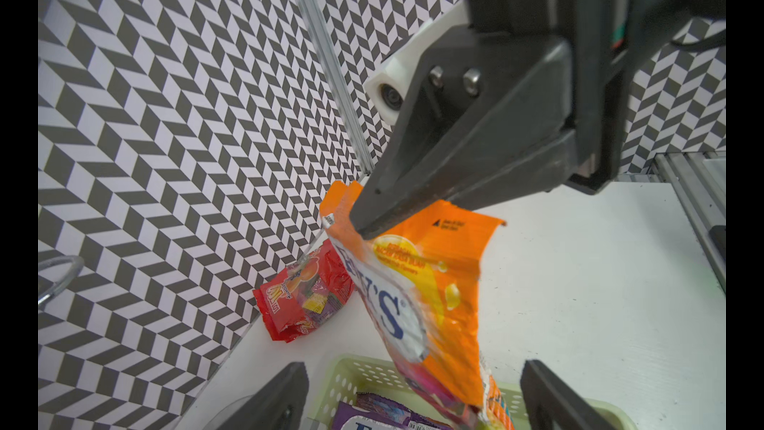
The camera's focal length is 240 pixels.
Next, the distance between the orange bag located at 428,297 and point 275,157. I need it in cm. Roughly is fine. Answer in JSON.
{"answer_cm": 51}
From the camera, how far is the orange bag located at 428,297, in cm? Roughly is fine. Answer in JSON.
{"answer_cm": 8}
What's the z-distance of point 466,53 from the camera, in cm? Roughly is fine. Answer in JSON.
{"answer_cm": 9}
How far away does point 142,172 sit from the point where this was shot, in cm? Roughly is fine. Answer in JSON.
{"answer_cm": 31}
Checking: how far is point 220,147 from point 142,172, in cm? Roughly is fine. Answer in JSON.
{"answer_cm": 10}
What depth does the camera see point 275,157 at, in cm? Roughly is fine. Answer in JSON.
{"answer_cm": 48}
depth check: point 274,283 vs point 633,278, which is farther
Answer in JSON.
{"answer": "point 274,283"}
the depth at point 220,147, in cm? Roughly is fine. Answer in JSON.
{"answer_cm": 39}
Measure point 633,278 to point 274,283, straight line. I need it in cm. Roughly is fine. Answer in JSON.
{"answer_cm": 57}
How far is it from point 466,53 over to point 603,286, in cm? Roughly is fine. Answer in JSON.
{"answer_cm": 40}
